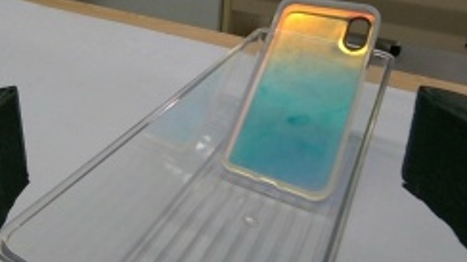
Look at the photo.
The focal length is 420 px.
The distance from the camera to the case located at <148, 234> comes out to 9.0 inches.
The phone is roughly 2.7 inches across.
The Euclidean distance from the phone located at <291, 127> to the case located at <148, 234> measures 4.6 inches.
